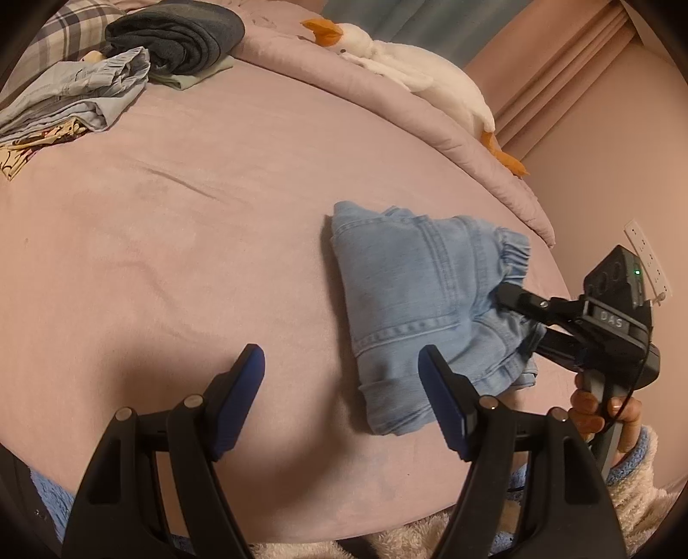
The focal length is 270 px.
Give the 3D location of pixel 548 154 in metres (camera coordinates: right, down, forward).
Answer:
(1.294, -0.790, 1.148)

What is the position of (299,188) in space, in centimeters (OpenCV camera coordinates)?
(-4.5, -9.0, 25.0)

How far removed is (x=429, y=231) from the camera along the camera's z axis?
178mm

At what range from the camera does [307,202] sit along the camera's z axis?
0.25 metres

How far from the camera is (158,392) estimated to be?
108mm

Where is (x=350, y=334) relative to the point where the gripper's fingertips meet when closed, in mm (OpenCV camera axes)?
(5, 7, 62)

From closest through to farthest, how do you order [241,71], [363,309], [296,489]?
[296,489], [363,309], [241,71]

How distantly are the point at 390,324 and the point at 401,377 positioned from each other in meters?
0.03

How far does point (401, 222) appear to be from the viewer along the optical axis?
0.19 meters

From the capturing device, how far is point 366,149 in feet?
1.24

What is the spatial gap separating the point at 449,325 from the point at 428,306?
21 millimetres

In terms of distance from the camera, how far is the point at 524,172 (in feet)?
2.57

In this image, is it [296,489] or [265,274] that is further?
[265,274]

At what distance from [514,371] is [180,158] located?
0.36 m

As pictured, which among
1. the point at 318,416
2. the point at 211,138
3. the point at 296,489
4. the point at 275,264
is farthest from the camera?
the point at 211,138

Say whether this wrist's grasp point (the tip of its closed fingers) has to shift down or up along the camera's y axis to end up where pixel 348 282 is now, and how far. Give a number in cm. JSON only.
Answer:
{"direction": "up", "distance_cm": 3.3}

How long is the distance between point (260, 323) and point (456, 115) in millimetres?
841

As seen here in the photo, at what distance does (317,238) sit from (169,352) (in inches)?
5.95

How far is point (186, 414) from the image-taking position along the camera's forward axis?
0.06m

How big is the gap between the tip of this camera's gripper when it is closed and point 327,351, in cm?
5.0

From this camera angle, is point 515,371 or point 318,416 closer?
point 318,416

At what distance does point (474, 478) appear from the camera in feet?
0.14

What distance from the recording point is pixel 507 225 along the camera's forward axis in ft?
1.93

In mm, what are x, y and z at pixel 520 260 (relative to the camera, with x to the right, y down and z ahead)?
(152, -16, 189)

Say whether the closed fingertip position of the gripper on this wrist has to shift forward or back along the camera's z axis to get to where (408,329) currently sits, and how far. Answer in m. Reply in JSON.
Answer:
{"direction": "forward", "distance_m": 0.029}

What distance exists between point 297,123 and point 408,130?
13.32 inches

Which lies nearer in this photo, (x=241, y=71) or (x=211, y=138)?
(x=211, y=138)
